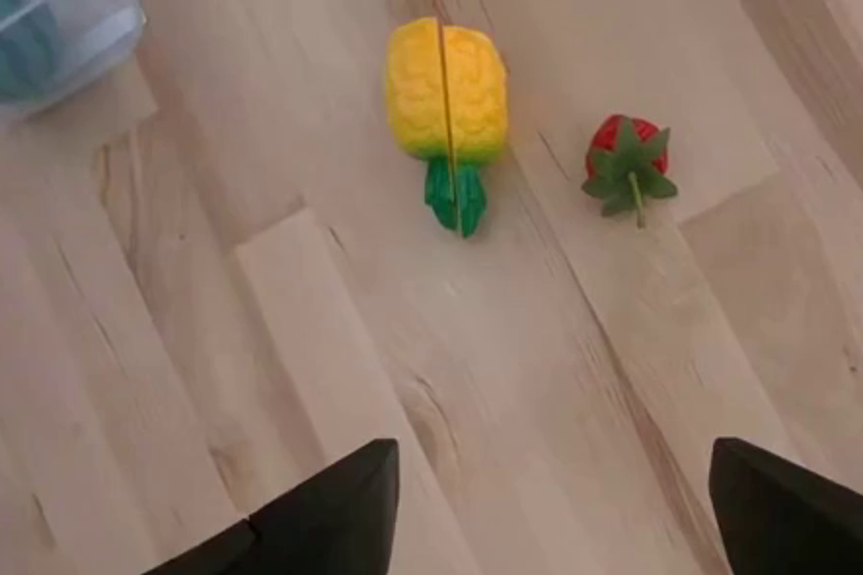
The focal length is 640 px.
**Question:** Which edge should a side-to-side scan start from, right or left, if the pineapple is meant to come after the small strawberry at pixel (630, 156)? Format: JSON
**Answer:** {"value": "right"}

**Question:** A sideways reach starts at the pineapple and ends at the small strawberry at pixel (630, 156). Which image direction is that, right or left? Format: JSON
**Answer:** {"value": "right"}

